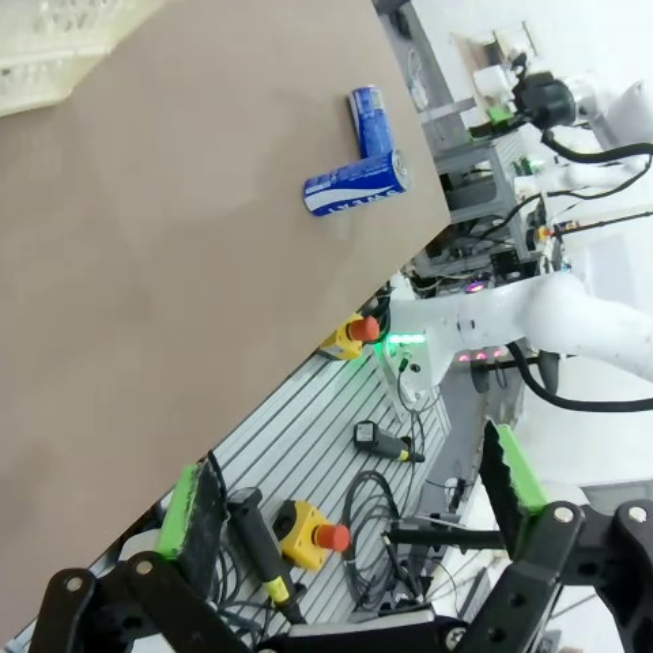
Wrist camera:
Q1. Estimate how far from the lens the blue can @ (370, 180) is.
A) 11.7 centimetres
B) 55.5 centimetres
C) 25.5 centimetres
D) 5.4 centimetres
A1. B

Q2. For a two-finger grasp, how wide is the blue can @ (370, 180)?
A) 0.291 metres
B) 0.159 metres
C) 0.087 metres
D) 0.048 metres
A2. D

